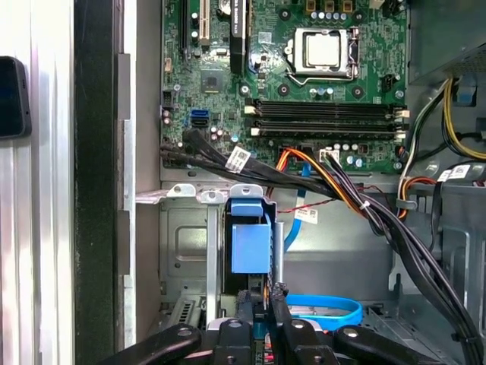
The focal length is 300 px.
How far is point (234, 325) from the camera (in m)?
0.110
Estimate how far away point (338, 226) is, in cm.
32.4
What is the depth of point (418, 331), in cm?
28.1
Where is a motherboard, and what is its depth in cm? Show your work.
Position in the image: (269, 76)
Edges: (162, 86), (405, 86)
Apparent size = 405 - 162 = 243 px
Actual size ≈ 24.4 cm
Depth = focal length × actual size / apparent size = 300 × 24.4 / 243 = 30.1 cm
